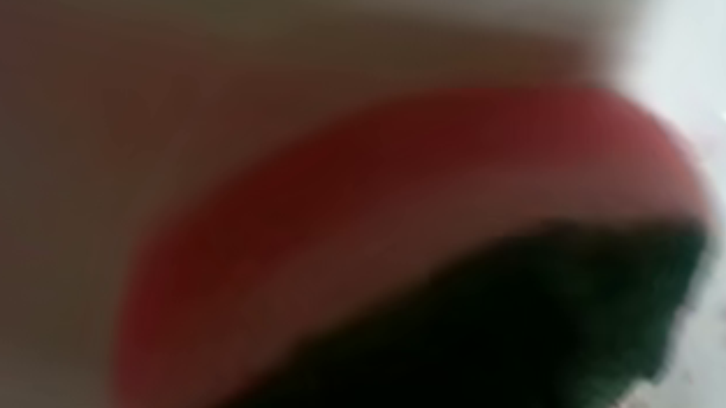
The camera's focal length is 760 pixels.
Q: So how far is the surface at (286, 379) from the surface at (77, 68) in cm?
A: Approx. 3.7 centimetres.
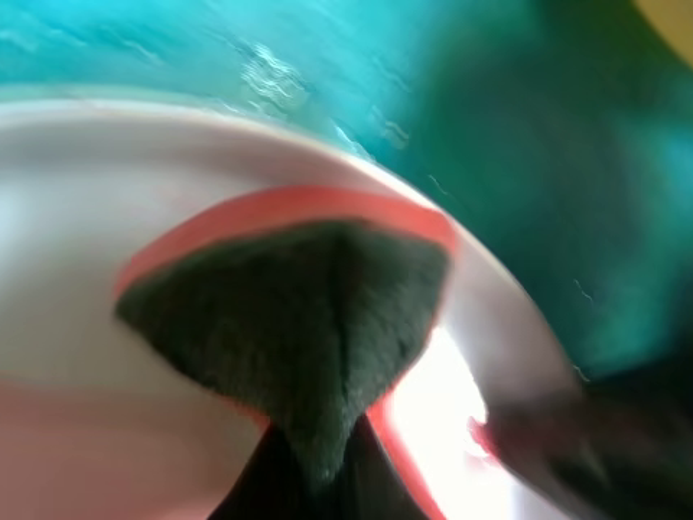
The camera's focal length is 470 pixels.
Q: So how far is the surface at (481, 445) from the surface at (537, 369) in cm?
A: Approx. 2.3 centimetres.
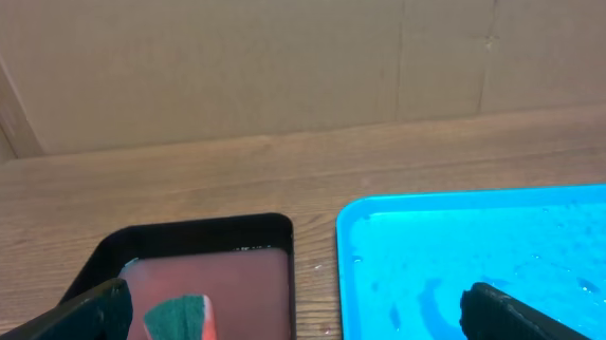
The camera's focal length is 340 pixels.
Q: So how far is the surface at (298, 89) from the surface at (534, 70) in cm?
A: Approx. 39.5 centimetres.
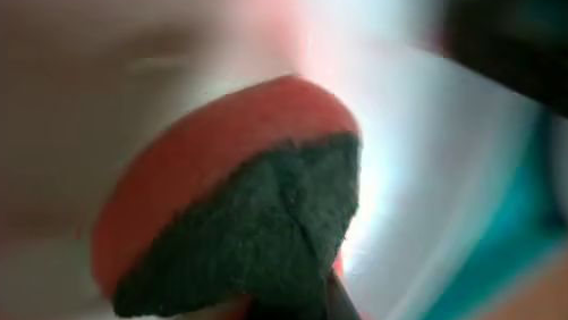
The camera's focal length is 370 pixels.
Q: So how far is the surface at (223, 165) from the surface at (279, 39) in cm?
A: Approx. 3.0 centimetres.
